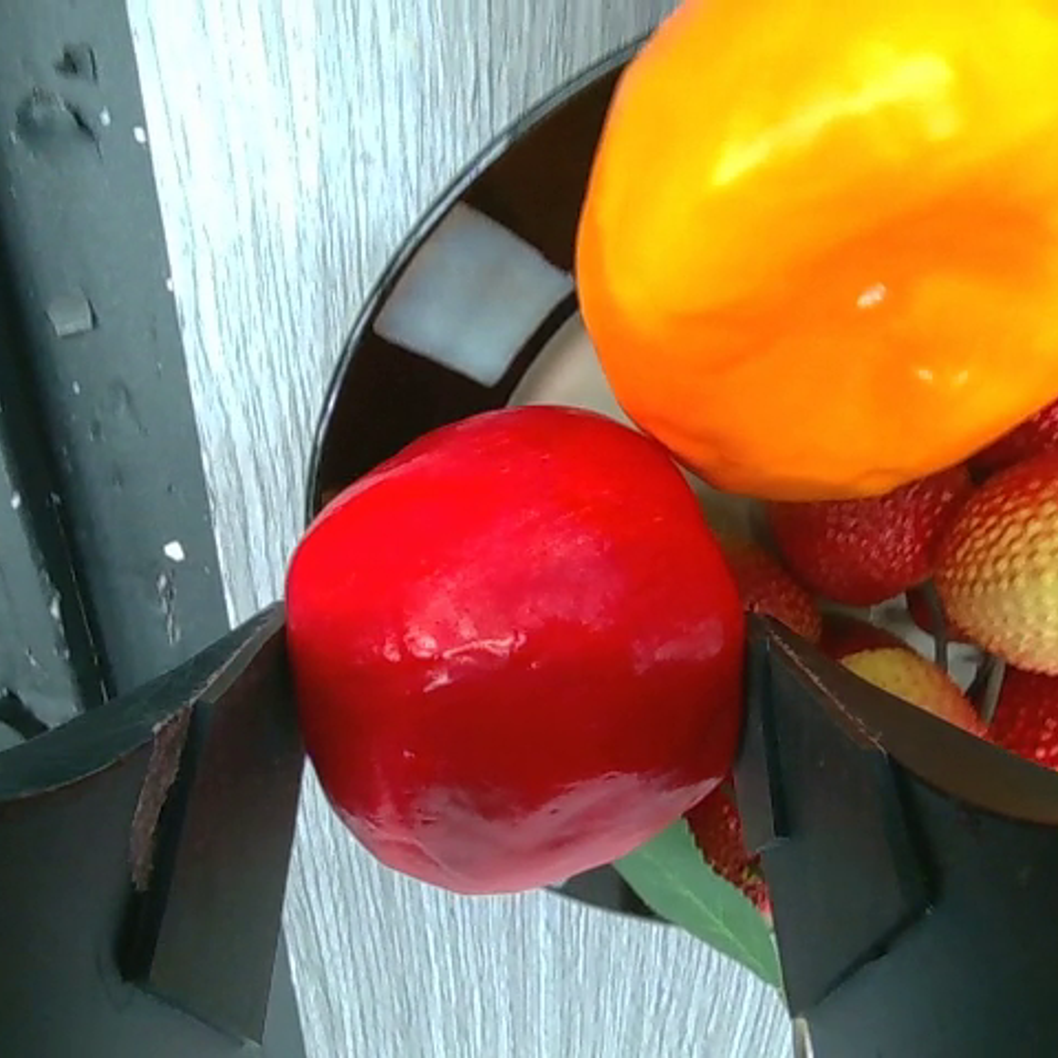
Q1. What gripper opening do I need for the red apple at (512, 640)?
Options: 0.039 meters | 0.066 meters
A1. 0.066 meters

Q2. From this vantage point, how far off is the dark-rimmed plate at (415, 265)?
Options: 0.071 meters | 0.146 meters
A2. 0.146 meters

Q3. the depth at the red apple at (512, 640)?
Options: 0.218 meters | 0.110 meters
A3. 0.110 meters

